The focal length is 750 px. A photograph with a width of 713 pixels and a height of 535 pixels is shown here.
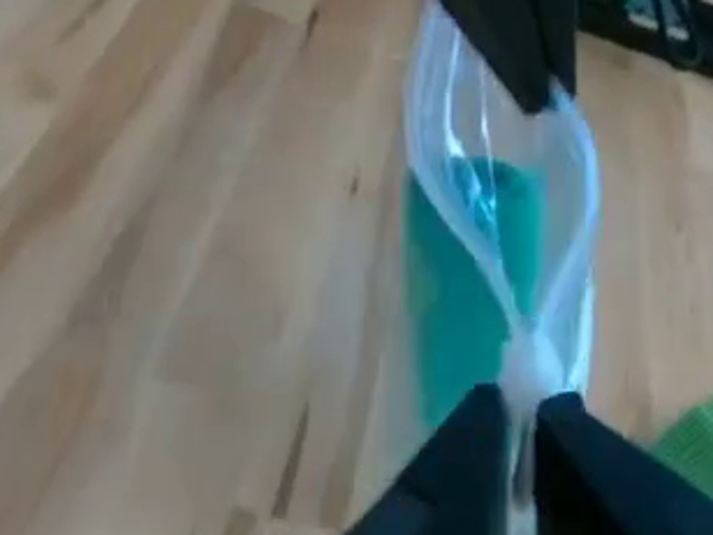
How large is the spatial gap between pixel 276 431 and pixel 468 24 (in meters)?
0.191

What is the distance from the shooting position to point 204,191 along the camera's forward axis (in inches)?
14.47

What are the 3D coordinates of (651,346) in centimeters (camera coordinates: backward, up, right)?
(-36.4, -4.0, 15.0)

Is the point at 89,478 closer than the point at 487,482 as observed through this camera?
No

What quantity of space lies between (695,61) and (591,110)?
0.367 feet

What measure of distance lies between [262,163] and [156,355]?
121mm

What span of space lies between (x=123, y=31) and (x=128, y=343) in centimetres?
19.8

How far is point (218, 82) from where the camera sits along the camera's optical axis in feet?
1.365

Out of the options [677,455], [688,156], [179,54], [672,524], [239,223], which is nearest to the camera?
[672,524]

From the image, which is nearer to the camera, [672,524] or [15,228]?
[672,524]

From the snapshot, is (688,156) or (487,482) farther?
(688,156)

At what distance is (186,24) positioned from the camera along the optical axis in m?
0.440

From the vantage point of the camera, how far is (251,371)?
313 millimetres

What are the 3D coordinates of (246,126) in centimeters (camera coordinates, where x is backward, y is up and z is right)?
(-40.1, 7.3, -5.5)

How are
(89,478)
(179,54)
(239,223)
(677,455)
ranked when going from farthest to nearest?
(179,54) > (239,223) > (677,455) > (89,478)

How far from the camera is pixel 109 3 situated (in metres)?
0.437

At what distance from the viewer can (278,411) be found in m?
0.305

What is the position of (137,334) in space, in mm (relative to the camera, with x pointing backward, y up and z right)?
(-314, -27, -87)

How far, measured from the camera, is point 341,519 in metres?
0.282

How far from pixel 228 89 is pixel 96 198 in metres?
0.102

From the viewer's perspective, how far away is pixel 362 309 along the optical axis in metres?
0.344

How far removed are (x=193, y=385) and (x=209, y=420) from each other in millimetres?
16

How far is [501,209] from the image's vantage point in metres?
0.151
